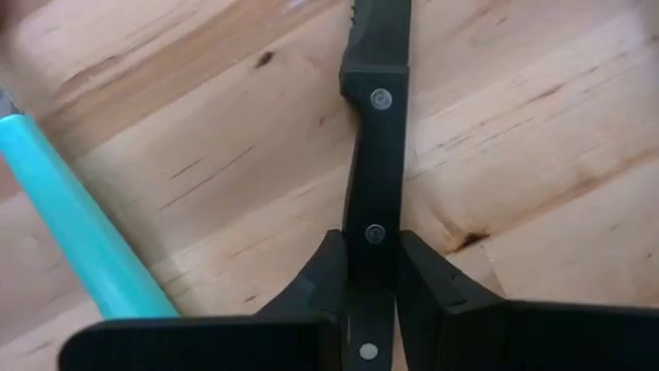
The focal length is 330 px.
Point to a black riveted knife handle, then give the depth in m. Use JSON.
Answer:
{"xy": [376, 155], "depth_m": 0.097}

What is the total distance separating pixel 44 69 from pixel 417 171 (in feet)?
0.405

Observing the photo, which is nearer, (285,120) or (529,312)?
(529,312)

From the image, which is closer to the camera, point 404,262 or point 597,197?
point 404,262

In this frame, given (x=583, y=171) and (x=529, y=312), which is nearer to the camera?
(x=529, y=312)

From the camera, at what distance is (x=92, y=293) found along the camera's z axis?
0.345 ft

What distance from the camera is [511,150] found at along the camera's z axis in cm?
10.5

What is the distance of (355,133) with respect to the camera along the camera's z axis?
106 mm

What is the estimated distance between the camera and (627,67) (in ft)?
0.326

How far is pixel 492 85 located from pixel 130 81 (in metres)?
0.114

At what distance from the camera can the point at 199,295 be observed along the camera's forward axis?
0.118 m

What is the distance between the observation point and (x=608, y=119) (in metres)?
0.102

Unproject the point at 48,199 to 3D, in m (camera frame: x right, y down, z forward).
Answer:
(-0.087, 0.004, 0.100)

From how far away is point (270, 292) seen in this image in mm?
117

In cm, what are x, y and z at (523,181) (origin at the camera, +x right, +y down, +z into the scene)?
(6.0, -0.2, 10.7)

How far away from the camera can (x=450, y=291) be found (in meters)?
0.065

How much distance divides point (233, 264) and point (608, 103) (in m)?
0.131

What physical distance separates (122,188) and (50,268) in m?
0.042
